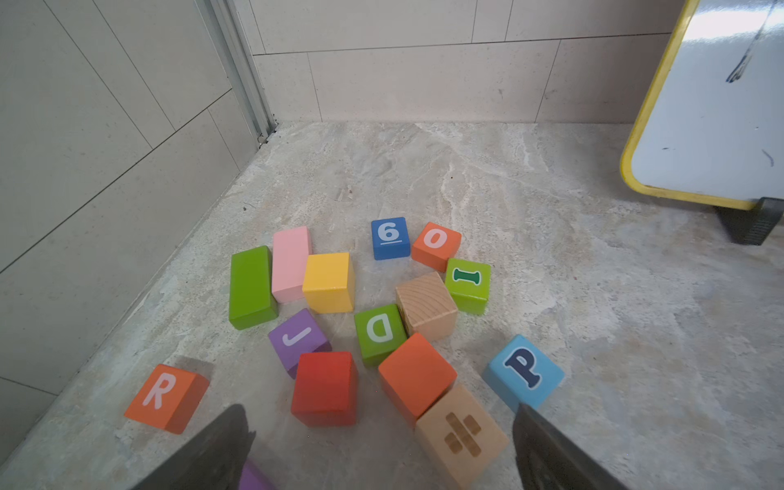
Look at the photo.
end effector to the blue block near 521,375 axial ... 3.9 centimeters
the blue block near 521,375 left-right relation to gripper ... Right
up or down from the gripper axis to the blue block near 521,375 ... Down
